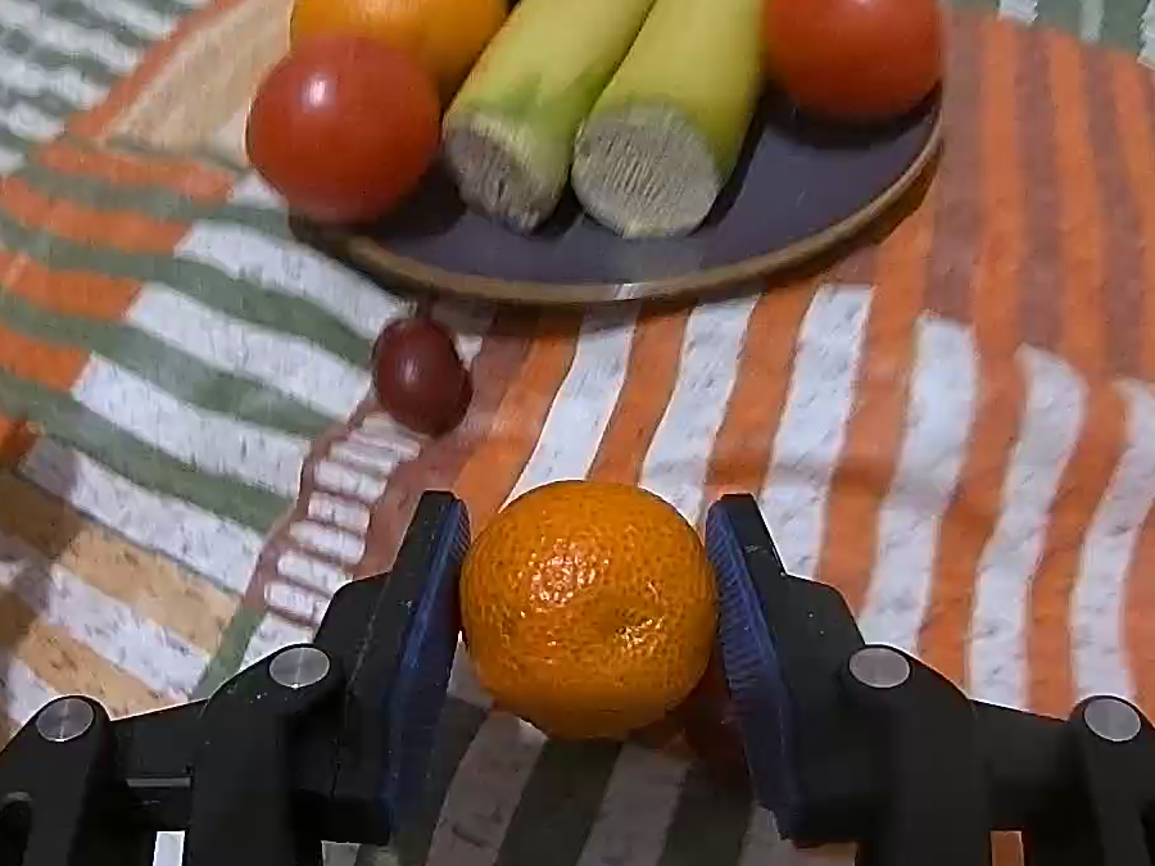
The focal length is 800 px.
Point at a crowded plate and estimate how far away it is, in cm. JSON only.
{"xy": [797, 196], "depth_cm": 18.3}
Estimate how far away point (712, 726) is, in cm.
11.7
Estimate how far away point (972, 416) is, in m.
0.14
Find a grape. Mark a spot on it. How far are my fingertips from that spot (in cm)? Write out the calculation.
Where the fingertips would meet: pixel (586, 545), depth ≈ 12.9 cm
Grape: pixel (421, 376), depth ≈ 15.8 cm
Ahead = object depth - fingertip depth = 15.8 - 12.9 = 2.9 cm
Right of the fingertips ≈ -3.3 cm
Down from the fingertips ≈ -2.6 cm
Straight-line distance = √(ahead² + right² + down²) = √(2.9² + (-3.3)² + (-2.6)²) = 5.1 cm
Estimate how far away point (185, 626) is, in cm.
13.4
